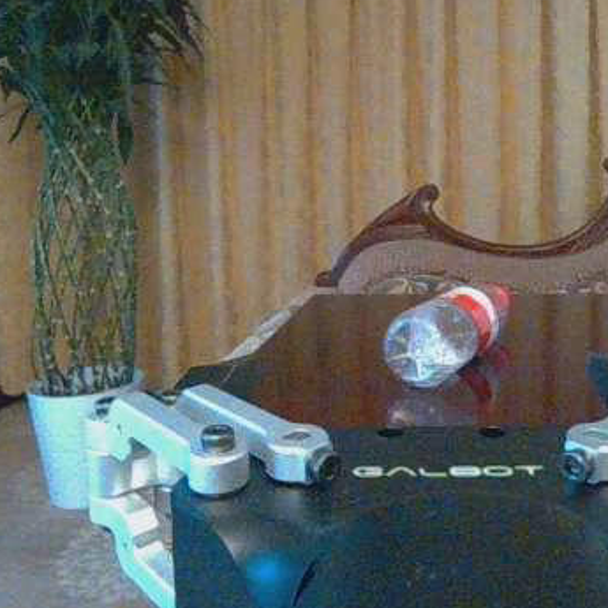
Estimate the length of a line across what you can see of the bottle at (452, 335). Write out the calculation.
True span ≈ 6.1 cm
Edge pixels: (428, 302), (470, 359)
Apparent span = sqrt((470 - 428)^2 + (359 - 302)^2) = 71 px
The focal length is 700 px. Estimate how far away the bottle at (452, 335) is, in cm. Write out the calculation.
Depth = focal length * true span / apparent span = 700 * 6.1 / 71 = 60.1 cm
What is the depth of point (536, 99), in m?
2.553
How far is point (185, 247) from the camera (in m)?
2.724
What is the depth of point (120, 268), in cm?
211.8
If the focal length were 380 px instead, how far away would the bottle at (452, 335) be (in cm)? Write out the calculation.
Depth = focal length * true span / apparent span = 380 * 6.1 / 71 = 32.6 cm
